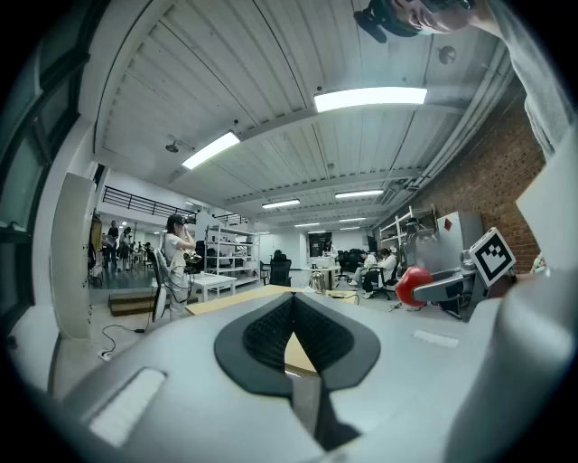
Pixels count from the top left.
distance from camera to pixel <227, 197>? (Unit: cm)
397.7 centimetres

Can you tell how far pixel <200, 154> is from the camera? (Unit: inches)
62.6 inches

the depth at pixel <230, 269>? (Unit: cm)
362.6 centimetres

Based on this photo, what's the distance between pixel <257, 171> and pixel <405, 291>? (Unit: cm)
303.4 centimetres

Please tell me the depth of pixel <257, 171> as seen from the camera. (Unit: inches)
108.5 inches

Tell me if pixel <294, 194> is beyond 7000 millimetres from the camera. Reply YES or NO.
NO

